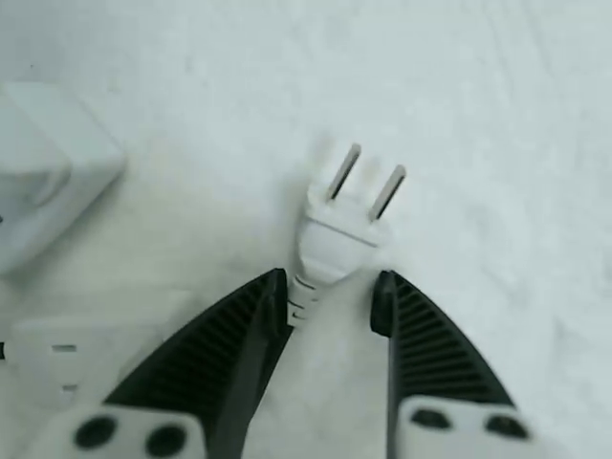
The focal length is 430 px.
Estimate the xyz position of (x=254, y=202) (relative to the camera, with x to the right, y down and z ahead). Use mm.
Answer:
(-17, -7, 115)

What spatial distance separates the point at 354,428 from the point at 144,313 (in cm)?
7.1

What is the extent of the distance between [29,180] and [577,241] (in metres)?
0.136

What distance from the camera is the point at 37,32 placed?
0.107m

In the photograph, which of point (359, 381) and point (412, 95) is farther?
point (359, 381)

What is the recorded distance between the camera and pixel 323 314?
0.402 ft

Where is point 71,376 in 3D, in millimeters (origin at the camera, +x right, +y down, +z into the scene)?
(-72, 43, 126)

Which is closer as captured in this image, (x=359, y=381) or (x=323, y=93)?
(x=323, y=93)

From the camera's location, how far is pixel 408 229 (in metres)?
0.114

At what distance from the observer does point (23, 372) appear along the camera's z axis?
129 mm

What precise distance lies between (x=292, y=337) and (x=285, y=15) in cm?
8.5

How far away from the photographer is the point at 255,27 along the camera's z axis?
0.341ft

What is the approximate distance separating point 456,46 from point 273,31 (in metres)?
0.043

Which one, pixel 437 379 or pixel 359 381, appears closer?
pixel 437 379

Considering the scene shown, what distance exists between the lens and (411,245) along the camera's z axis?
0.115m

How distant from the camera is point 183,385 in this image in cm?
8.8

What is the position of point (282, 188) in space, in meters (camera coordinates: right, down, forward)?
(-0.009, -0.011, 0.114)

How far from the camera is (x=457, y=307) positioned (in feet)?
0.387

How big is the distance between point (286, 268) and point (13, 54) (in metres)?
0.088

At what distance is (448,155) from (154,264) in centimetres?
8.5

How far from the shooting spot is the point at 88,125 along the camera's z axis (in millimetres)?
113
